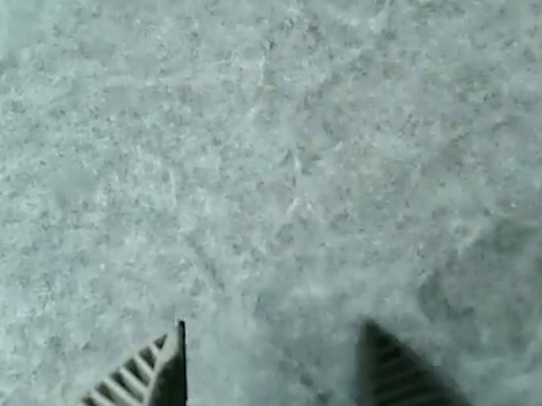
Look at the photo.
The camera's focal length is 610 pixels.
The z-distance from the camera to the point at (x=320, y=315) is 166 mm.
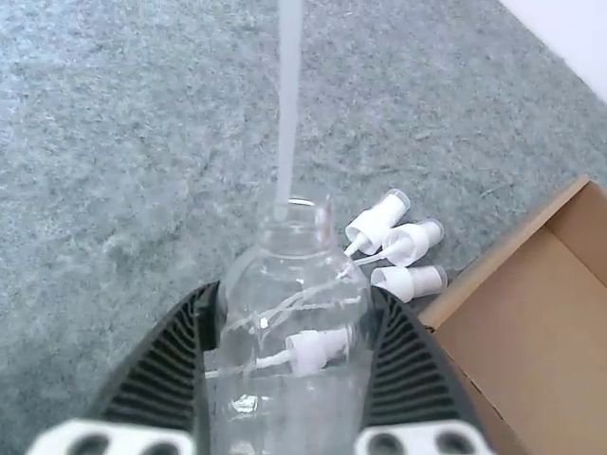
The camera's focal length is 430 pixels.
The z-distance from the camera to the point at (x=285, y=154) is 282 mm.
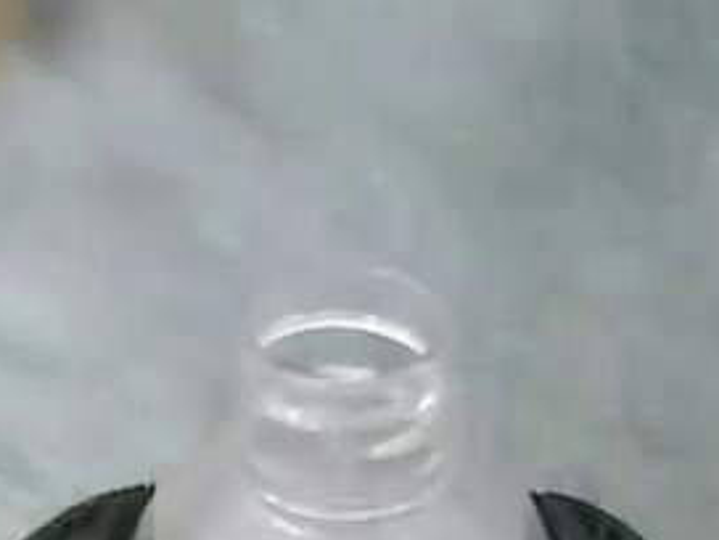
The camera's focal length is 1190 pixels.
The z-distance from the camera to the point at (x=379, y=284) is 205 mm.
